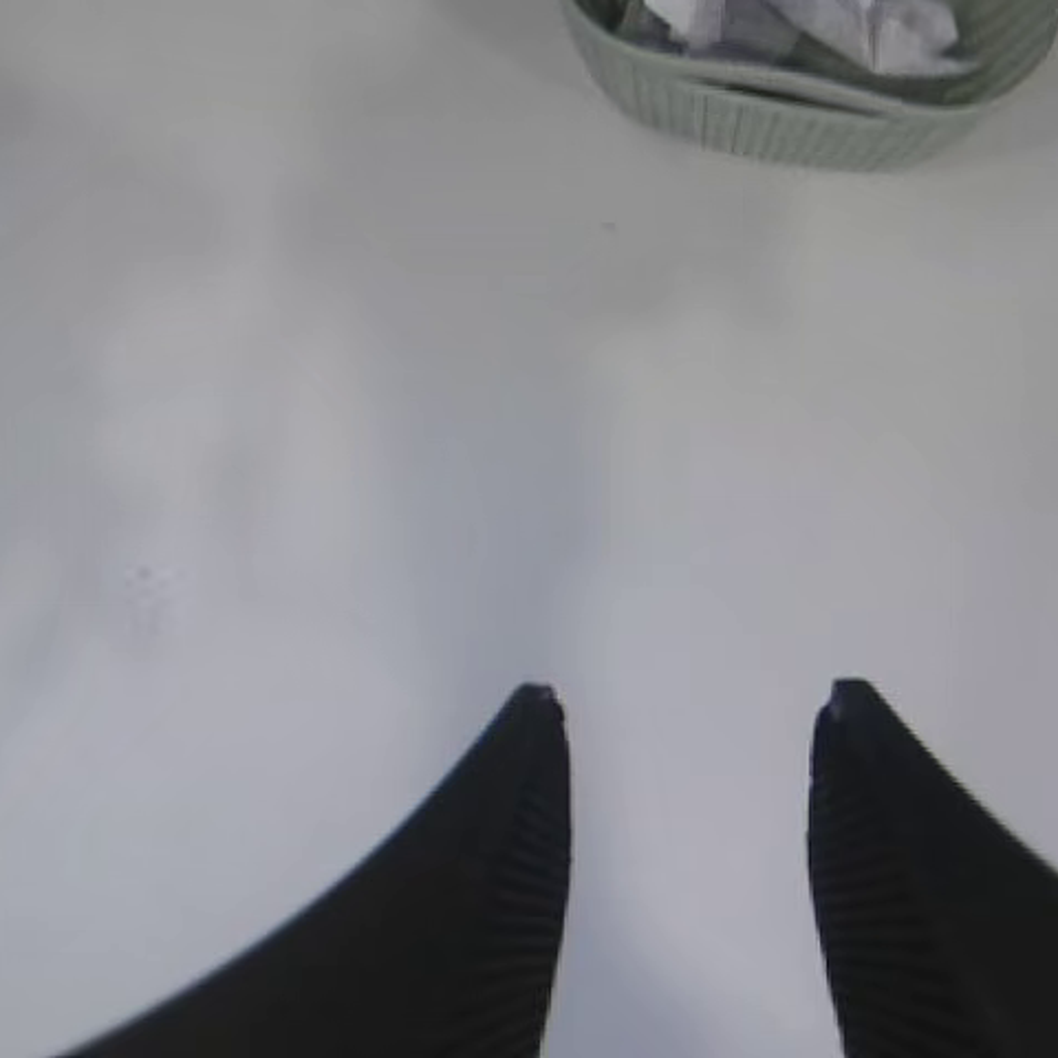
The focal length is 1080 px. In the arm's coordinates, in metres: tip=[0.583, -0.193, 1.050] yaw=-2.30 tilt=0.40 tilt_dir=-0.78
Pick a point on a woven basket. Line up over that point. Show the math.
Woven basket: at (741, 109)
Where the gripper would land: (654, 540)
Error right in the image ≈ 0.026 m
Error up in the image ≈ 0.130 m
Image right, in the arm's axes = (cos(yaw), sin(yaw)) = (cos(-2.30), sin(-2.30)) = (-0.666, -0.746)
Image up, in the arm's axes = (-sin(yaw), cos(yaw)) = (0.746, -0.666)
Move = error right * image right + error up * image up = 0.026 * (-0.666, -0.746) + 0.130 * (0.746, -0.666) = (0.080, -0.106) m
New position = tip + move = (0.583, -0.193) + (0.080, -0.106) = (0.663, -0.299) m
Distance to move = sqrt(0.080^2 + (-0.106)^2) = 0.133 m
Lined up already (within 0.02 m)? 0.133 >= 0.02, so no
